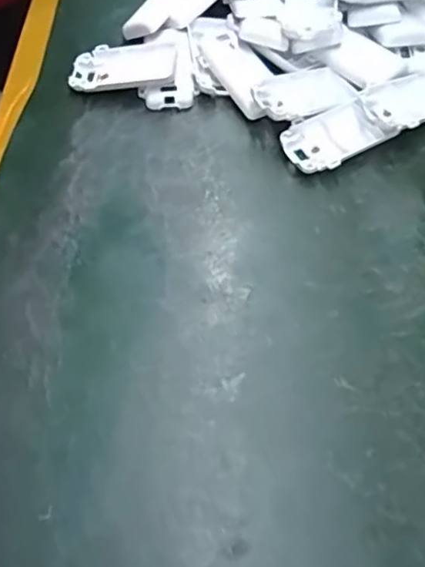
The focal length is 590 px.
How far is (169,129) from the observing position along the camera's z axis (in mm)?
478

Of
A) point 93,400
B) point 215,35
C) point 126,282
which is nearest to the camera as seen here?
point 93,400

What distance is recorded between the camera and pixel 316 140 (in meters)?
0.469

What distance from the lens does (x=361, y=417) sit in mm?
373

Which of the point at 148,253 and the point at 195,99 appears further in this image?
the point at 195,99

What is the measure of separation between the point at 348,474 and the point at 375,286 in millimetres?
125

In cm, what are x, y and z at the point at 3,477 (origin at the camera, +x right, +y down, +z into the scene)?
(-12.0, 10.9, 35.5)

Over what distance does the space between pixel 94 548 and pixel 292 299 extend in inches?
7.49

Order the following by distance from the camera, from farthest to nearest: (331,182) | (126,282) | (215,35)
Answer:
(215,35), (331,182), (126,282)

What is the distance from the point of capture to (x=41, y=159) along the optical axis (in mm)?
461

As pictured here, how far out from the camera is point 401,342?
39.6 centimetres

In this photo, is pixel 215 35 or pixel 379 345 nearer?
pixel 379 345

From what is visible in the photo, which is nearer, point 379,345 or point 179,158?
point 379,345

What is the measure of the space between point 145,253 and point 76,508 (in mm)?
167

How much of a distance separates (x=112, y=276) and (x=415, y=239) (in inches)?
8.64

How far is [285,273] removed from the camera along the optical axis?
1.381ft

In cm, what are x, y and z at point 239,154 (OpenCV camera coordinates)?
(2.2, -10.5, 47.0)

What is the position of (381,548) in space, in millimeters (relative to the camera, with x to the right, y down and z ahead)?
(89, 138, 342)

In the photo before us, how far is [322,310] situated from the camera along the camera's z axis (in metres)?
0.409

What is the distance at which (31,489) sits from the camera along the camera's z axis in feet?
1.157

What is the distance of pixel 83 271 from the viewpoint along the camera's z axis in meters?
0.417

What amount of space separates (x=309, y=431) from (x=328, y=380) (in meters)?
0.034

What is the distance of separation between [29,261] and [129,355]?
0.102 m
